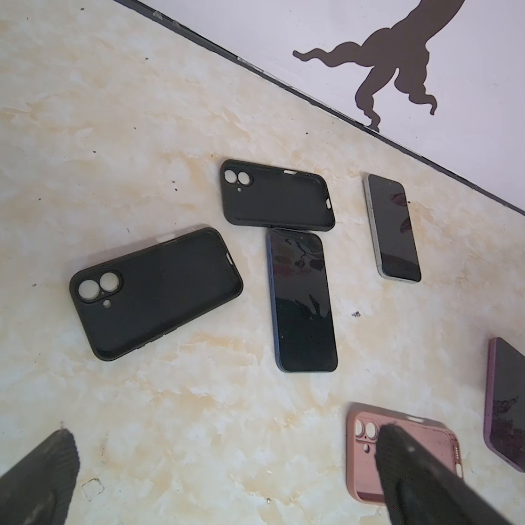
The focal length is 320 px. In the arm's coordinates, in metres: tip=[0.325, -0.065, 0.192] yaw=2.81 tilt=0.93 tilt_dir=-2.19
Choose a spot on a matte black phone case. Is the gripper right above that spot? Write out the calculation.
Matte black phone case: at (180, 277)
Where the gripper would land: (140, 432)
Gap right in the picture ~ 0.024 m
Gap up in the picture ~ 0.124 m
Picture right, in the arm's axes = (cos(yaw), sin(yaw)) = (cos(2.81), sin(2.81)) = (-0.946, 0.326)
Picture up, in the arm's axes = (-sin(yaw), cos(yaw)) = (-0.326, -0.946)
Move = gap right * picture right + gap up * picture up = 0.024 * (-0.946, 0.326) + 0.124 * (-0.326, -0.946) = (-0.063, -0.109) m
Goal = tip + move = (0.325, -0.065) + (-0.063, -0.109) = (0.262, -0.174) m
Distance to move = sqrt((-0.063)**2 + (-0.109)**2) = 0.126 m
Lined up (within 0.02 m)? 0.126 >= 0.02, so no
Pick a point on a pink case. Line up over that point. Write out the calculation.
Pink case: at (437, 438)
Where the gripper would land: (140, 432)
Gap right in the picture ~ 0.328 m
Gap up in the picture ~ -0.012 m
Picture right, in the arm's axes = (cos(yaw), sin(yaw)) = (cos(2.81), sin(2.81)) = (-0.946, 0.326)
Picture up, in the arm's axes = (-sin(yaw), cos(yaw)) = (-0.326, -0.946)
Move = gap right * picture right + gap up * picture up = 0.328 * (-0.946, 0.326) + (-0.012) * (-0.326, -0.946) = (-0.306, 0.118) m
Goal = tip + move = (0.325, -0.065) + (-0.306, 0.118) = (0.019, 0.053) m
Distance to move = sqrt((-0.306)**2 + 0.118**2) = 0.328 m
Lined up already (within 0.02 m)? 0.328 >= 0.02, so no
